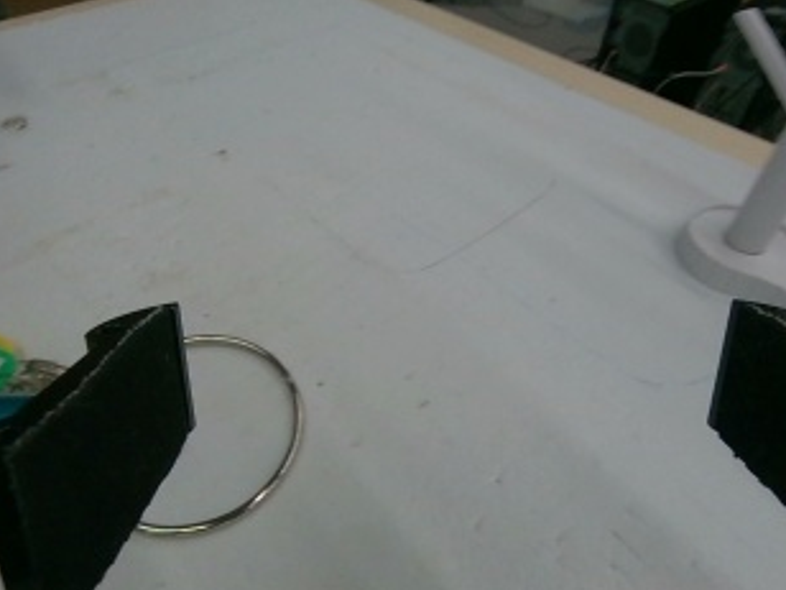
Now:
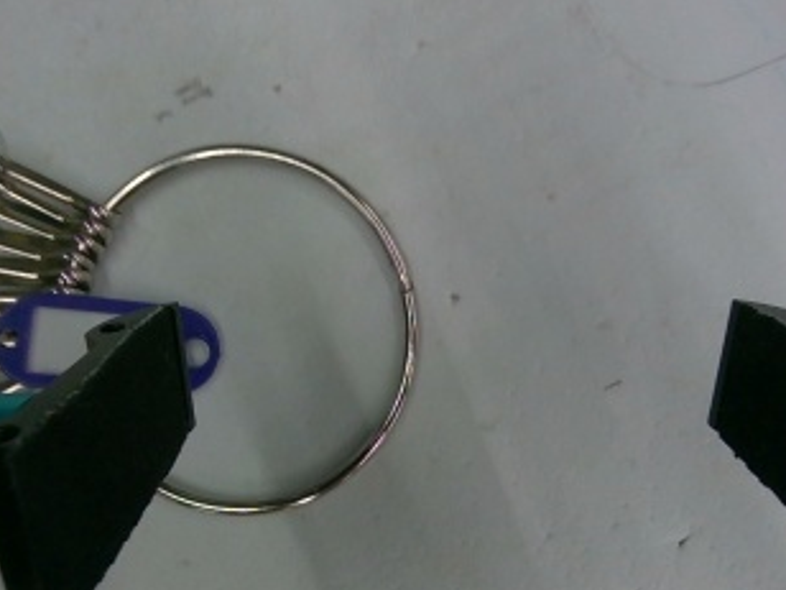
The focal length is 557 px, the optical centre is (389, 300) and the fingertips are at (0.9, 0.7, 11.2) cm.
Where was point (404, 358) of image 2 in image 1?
[296, 418]
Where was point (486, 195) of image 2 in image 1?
[327, 334]
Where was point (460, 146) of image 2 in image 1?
[308, 316]
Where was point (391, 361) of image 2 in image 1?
[288, 422]
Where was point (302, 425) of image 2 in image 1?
[237, 467]
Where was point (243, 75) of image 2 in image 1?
[187, 311]
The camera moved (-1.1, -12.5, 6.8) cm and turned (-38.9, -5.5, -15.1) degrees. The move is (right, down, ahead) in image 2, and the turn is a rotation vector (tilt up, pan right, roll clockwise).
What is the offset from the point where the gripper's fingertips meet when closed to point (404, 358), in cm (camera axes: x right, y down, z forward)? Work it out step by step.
In image 1: (296, 418)
Lens distortion: small
Without the rotation = (296, 418) rotated by (38.9, 5.5, 15.1) degrees = (369, -3)
Parallax in y = -3 - 358 = -361 px
Pixels from centre = -3 - 300 = -303 px
Depth = (focal length * move down - pixels from centre * move ahead) / parallax = (557 * (-12.5) - (-303) * 6.8) / (-361) = (-6962.5 - (-2060.4)) / (-361) = -4902.1 / (-361) = 13.6 cm
Right of the camera = (x - centre x) * depth / focal length = (404 - 389) * 13.6 / 557 = 0.4 cm
Down from the camera = (y - centre y) * depth / focal length = (358 - 300) * 13.6 / 557 = 1.4 cm
Offset = (right, down, depth) - fingertips = (0.4, 1.4, 13.6) - (0.9, 0.7, 11.2) = (-0.5, 0.7, 2.4) cm
Would the fingertips close on that exact spot? no
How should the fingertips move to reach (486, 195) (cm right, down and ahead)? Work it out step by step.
In image 1: (327, 334)
Lens distortion: small
Without the rotation = (327, 334) rotated by (38.9, 5.5, 15.1) degrees = (425, -105)
Parallax in y = -105 - 195 = -300 px
Pixels from centre = -105 - 300 = -405 px
Depth = (focal length * move down - pixels from centre * move ahead) / parallax = (557 * (-12.5) - (-405) * 6.8) / (-300) = (-6962.5 - (-2754)) / (-300) = -4208.5 / (-300) = 14.0 cm
Right of the camera = (x - centre x) * depth / focal length = (486 - 389) * 14.0 / 557 = 2.4 cm
Down from the camera = (y - centre y) * depth / focal length = (195 - 300) * 14.0 / 557 = -2.6 cm
Offset = (right, down, depth) - fingertips = (2.4, -2.6, 14.0) - (0.9, 0.7, 11.2) = (1.5, -3.3, 2.8) cm
Would the fingertips close on that exact spot? no
